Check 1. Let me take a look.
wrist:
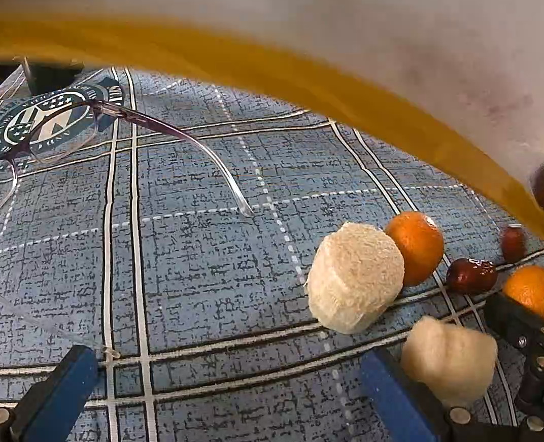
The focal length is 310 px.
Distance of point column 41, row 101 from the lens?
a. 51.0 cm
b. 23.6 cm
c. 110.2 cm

b. 23.6 cm

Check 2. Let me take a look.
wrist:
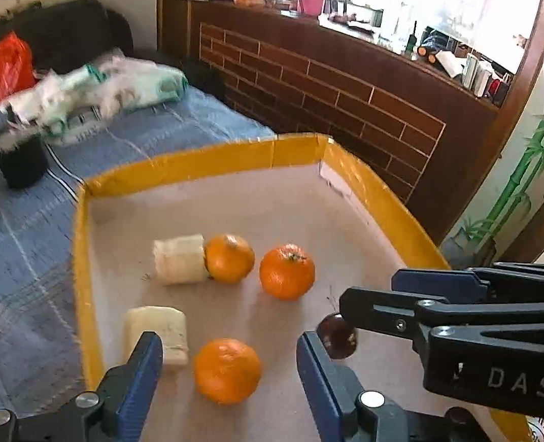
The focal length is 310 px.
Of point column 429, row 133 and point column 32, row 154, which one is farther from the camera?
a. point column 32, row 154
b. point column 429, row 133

b. point column 429, row 133

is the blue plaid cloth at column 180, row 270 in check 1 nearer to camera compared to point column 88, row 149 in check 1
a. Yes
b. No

a. Yes

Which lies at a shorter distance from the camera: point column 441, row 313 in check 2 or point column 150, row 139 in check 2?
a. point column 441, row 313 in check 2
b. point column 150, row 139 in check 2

a. point column 441, row 313 in check 2

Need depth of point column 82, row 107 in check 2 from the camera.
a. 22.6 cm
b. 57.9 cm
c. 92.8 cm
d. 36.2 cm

d. 36.2 cm

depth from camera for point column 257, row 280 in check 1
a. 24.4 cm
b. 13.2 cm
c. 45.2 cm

b. 13.2 cm

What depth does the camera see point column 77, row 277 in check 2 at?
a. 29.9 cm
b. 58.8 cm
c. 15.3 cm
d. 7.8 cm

c. 15.3 cm

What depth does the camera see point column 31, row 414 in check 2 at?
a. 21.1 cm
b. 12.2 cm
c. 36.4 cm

b. 12.2 cm

